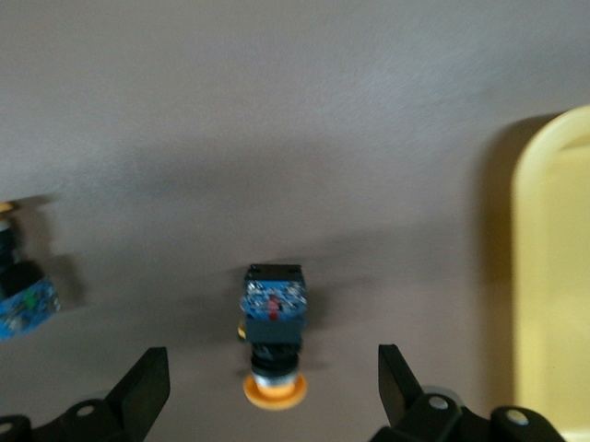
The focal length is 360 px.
shift to point the jaws at the yellow tray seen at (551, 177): right: 15.9 centimeters, up: 8.1 centimeters
forward reach from the gripper tips to the yellow tray: 5.0 centimeters
